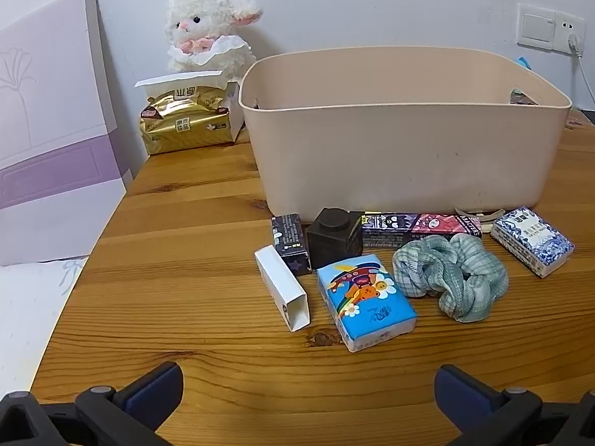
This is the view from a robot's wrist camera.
Would turning the camera left swing it away from or toward the gold tissue pack at [191, 110]?
toward
Which would need the larger protective sleeve, the beige plastic bin at [356, 128] or the black cube at [333, 235]?
the beige plastic bin
With one ping from a sonar on the camera, would it pick up the echo off the black cube at [333, 235] after the one off the gold tissue pack at [191, 110]?
no
If the plush toy at [202, 20] were mistakenly moved to exactly where the blue cartoon tissue pack at [365, 302] is, would it shift to the left or right?
right
If the blue cartoon tissue pack at [365, 302] were tagged 'large' and the beige plastic bin at [356, 128] tagged 'small', would the tags be wrong?
yes
Which side of the plush toy at [202, 20], left or right, should a spoon go if it must sit between the plush toy at [202, 20] and the blue cartoon tissue pack at [365, 302] in the picture?
right
